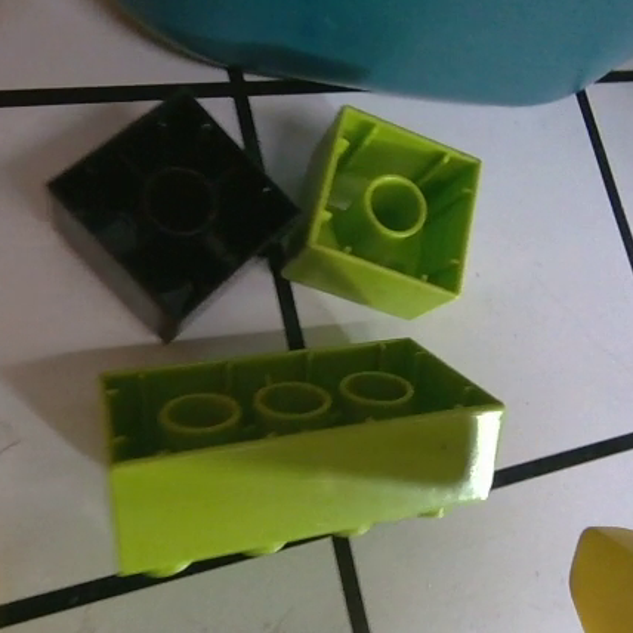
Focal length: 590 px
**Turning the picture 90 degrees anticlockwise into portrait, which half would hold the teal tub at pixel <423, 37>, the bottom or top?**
top

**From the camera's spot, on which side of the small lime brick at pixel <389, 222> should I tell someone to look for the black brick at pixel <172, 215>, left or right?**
left

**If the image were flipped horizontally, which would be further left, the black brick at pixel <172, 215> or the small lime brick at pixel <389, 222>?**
the small lime brick

